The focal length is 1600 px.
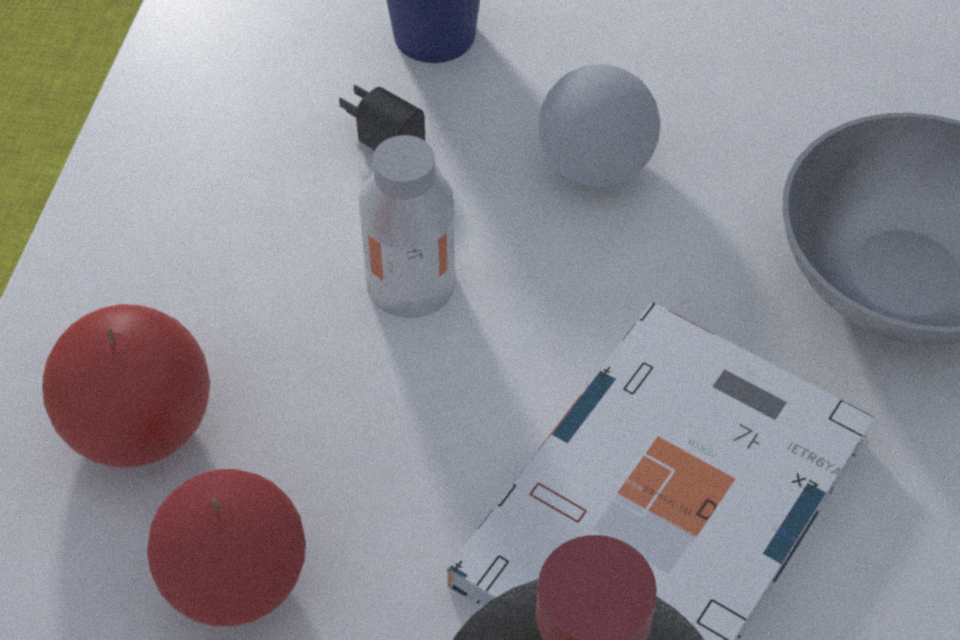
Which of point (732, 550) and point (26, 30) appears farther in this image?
point (26, 30)

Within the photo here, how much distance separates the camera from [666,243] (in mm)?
868

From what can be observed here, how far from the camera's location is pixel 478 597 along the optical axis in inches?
29.10

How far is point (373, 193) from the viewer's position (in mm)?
783

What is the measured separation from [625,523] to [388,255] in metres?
0.179

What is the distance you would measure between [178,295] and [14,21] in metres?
1.592

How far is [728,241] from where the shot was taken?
2.850 feet

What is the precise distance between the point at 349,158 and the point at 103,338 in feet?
0.710

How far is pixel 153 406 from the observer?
2.415 feet

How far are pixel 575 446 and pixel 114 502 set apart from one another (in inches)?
8.84

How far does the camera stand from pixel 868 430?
797mm

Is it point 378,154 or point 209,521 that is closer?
point 209,521

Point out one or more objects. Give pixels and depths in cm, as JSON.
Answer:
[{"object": "bottle", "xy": [407, 230], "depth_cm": 78.2}, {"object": "book", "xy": [675, 474], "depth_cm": 75.9}]

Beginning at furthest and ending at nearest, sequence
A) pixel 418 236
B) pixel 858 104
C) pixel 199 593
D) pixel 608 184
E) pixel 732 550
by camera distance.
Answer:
pixel 858 104 > pixel 608 184 > pixel 418 236 > pixel 732 550 > pixel 199 593

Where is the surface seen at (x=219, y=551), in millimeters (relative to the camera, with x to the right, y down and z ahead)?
(-112, 100, 688)

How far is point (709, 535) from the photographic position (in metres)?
0.740

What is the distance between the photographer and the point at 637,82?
0.857 meters

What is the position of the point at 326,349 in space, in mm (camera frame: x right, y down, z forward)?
(-79, 15, 826)
